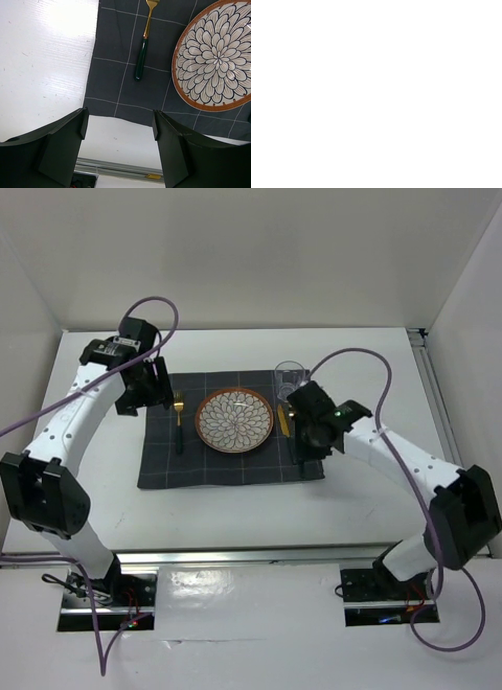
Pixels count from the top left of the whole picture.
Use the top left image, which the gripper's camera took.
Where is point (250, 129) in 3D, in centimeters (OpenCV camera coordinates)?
(30.8, 8.4, 37.7)

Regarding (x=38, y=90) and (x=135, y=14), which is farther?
(x=38, y=90)

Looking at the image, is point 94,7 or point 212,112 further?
point 212,112

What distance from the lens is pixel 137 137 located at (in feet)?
1.268

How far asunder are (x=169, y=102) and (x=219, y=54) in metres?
0.135

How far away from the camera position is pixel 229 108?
315 millimetres

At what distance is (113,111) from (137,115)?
0.182 ft

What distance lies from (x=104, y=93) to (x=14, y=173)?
0.877 feet

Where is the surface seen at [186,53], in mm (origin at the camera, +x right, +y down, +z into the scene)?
(117, -81, 293)

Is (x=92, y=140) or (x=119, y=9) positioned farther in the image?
(x=92, y=140)

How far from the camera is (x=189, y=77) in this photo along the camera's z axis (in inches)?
12.35

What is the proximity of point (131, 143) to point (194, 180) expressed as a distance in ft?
1.108

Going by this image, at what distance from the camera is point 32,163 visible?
6.8 centimetres

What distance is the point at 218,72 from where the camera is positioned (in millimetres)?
313

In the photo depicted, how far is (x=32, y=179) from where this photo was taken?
7.2 cm

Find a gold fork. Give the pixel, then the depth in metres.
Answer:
[143,47], 0.289 metres

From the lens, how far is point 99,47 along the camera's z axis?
0.950 ft

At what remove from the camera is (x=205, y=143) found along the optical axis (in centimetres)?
6.9
